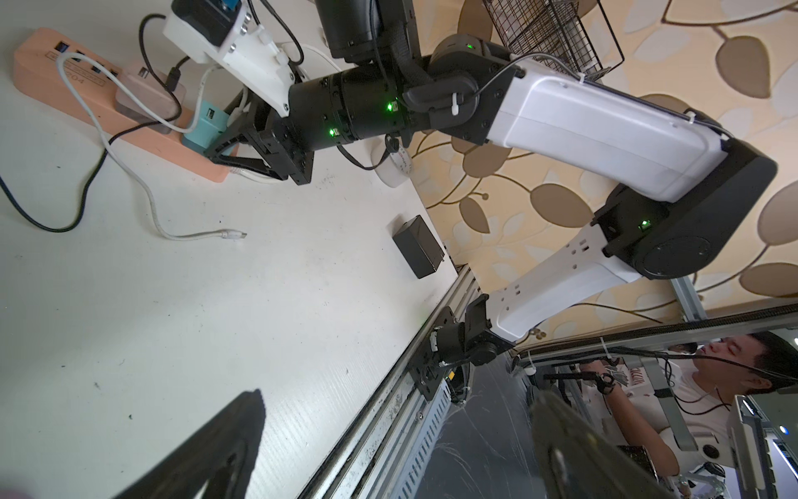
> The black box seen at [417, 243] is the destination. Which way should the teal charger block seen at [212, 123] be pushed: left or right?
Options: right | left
right
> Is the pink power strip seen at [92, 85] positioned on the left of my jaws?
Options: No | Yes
Yes
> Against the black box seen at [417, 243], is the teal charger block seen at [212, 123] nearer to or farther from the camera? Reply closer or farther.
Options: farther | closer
closer
